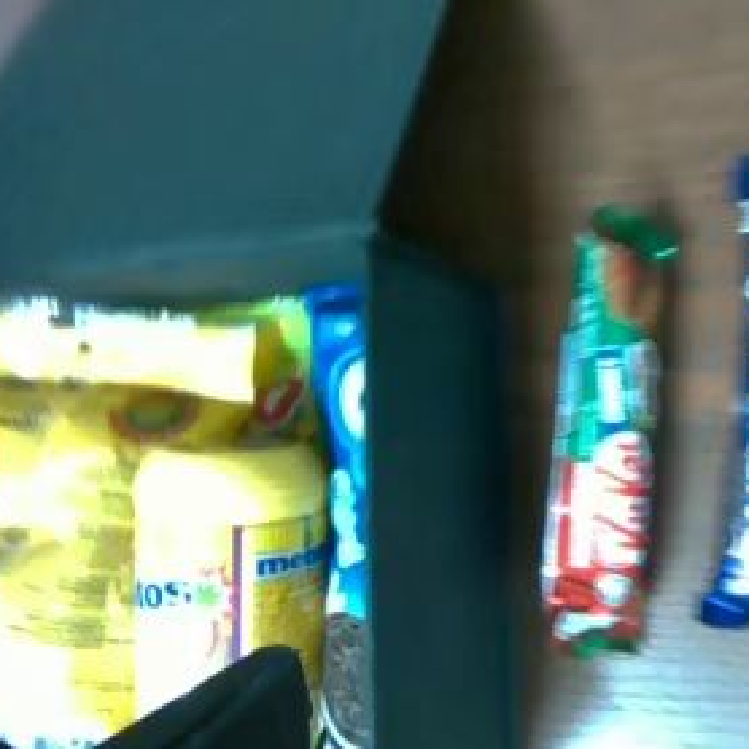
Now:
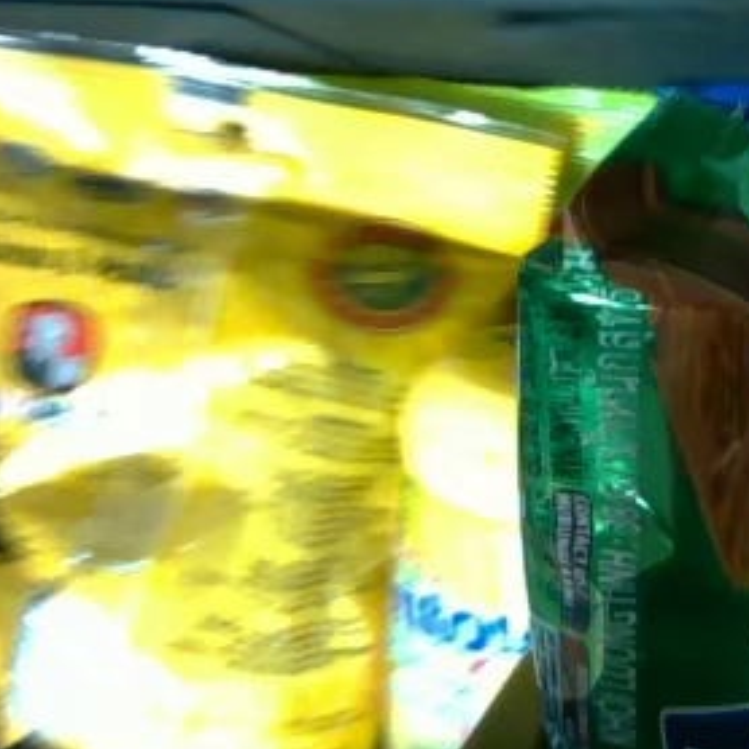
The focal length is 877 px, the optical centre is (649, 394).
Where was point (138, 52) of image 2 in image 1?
[32, 310]
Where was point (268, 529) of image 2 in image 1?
[69, 558]
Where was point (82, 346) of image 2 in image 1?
out of view
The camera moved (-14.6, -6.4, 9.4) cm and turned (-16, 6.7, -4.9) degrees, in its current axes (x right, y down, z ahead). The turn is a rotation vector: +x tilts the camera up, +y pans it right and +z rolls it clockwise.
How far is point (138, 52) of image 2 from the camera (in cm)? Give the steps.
Match in image 1: (32, 310)
Lens distortion: small
With the camera's turn undone = (32, 310) rotated by (16, -6.7, 4.9) degrees = (-176, -44)
Disparity in x = -176 - 138 = -314 px
Pixels from centre = -176 - 649 = -825 px
Depth = (focal length * move right - pixels from centre * move ahead) / disparity = (877 * (-14.6) - (-825) * 9.4) / (-314) = (-12804.2 - (-7755)) / (-314) = -5049.2 / (-314) = 16.1 cm
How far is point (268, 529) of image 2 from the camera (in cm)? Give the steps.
Match in image 1: (69, 558)
Lens distortion: small
With the camera's turn undone = (69, 558) rotated by (16, -6.7, 4.9) degrees = (-90, 256)
Disparity in x = -90 - 268 = -358 px
Pixels from centre = -90 - 649 = -739 px
Depth = (focal length * move right - pixels from centre * move ahead) / disparity = (877 * (-14.6) - (-739) * 9.4) / (-358) = (-12804.2 - (-6946.6)) / (-358) = -5857.6 / (-358) = 16.4 cm
